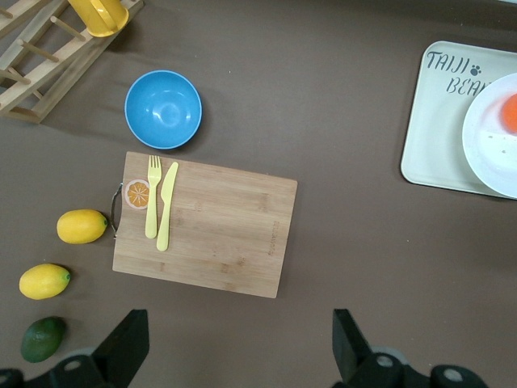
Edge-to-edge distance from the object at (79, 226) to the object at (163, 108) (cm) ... 15.7 cm
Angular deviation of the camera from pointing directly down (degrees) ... 5°
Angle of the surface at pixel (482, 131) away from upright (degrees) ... 89°
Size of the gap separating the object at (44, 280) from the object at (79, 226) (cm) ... 5.8 cm
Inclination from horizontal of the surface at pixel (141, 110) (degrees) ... 43°
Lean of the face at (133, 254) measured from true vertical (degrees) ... 88°
